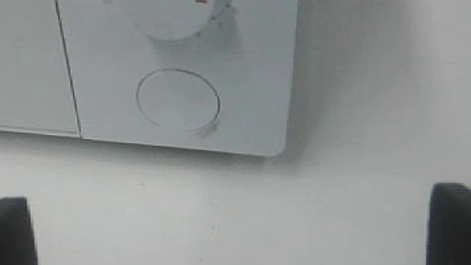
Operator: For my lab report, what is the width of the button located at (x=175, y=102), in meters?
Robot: 0.035 m
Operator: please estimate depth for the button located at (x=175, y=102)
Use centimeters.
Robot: 27.6 cm
